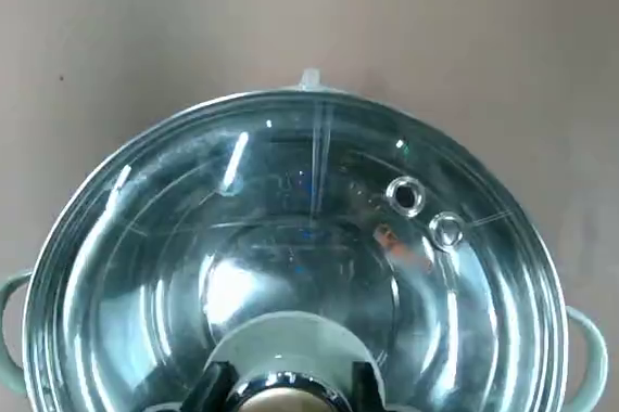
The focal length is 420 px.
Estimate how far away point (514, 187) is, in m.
0.315
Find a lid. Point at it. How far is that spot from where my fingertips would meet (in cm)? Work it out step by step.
Where the fingertips would meet: at (292, 383), depth ≈ 15.6 cm
Lid: at (320, 203), depth ≈ 20.4 cm
Ahead = object depth − fingertip depth = 20.4 − 15.6 = 4.8 cm
Right of the fingertips ≈ 1.1 cm
Down from the fingertips ≈ -7.2 cm
Distance = √(ahead² + right² + down²) = √(4.8² + 1.1² + (-7.2)²) = 8.7 cm
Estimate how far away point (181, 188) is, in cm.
18.9
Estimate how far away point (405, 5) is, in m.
0.300
